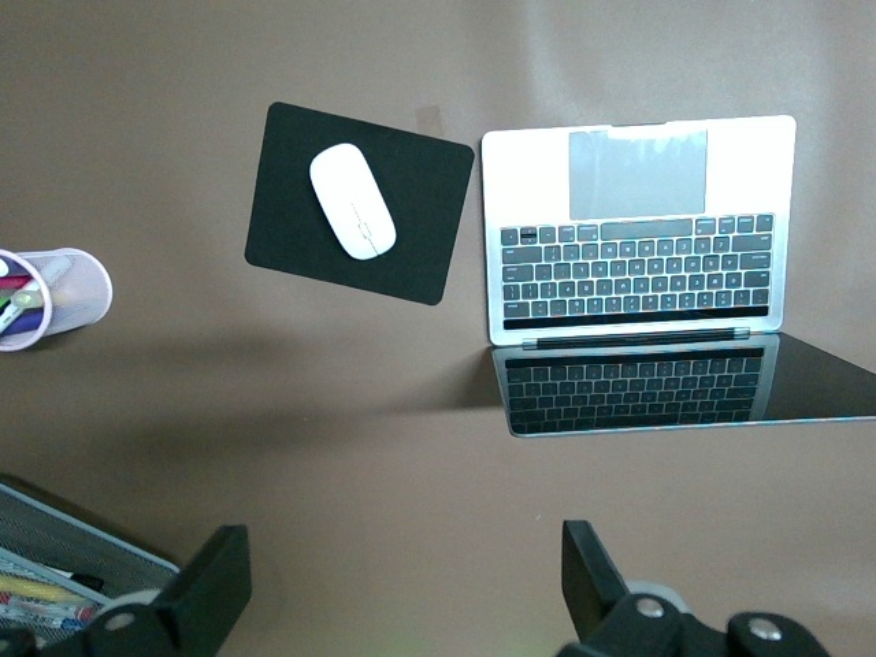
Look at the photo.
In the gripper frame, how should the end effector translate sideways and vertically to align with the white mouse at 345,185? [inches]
3 inches to the left / 7 inches up
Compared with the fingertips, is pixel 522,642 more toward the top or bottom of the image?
bottom
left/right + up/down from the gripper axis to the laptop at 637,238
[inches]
8 inches to the right / 5 inches up
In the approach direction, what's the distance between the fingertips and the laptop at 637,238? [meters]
about 0.37 meters
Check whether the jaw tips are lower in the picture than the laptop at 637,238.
yes
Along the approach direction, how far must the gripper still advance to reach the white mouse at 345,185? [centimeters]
about 36 centimeters
